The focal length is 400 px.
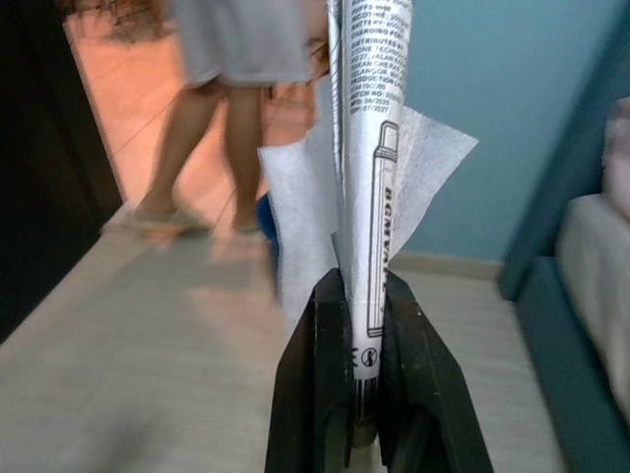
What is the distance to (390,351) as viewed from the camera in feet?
0.240

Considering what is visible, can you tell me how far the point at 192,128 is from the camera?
3.326 ft

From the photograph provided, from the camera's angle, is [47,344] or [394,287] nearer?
[394,287]

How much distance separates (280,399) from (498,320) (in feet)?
3.650

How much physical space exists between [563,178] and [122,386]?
104.0 cm

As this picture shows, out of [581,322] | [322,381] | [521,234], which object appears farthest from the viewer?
[521,234]

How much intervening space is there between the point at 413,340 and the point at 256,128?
100.2cm

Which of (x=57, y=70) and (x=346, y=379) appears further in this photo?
(x=57, y=70)

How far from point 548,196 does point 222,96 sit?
0.794 metres

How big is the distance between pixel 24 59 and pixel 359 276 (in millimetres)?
1060

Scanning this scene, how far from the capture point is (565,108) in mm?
835

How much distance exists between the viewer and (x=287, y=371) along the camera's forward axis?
71 mm

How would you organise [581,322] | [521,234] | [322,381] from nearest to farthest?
[322,381] < [581,322] < [521,234]

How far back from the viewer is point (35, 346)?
92.3 cm

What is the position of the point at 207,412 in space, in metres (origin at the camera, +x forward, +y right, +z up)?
(0.837, -0.225, -0.376)

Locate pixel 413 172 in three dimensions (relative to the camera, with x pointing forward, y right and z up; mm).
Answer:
(108, 27, 16)

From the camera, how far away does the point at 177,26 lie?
90.4 centimetres

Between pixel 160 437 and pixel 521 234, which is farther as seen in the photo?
pixel 521 234

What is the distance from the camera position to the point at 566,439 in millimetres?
811

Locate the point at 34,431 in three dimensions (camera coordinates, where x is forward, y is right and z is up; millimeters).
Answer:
(813, -567, -402)

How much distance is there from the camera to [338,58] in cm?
8.5

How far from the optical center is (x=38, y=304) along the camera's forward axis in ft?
3.274

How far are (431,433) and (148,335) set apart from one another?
1.014 metres
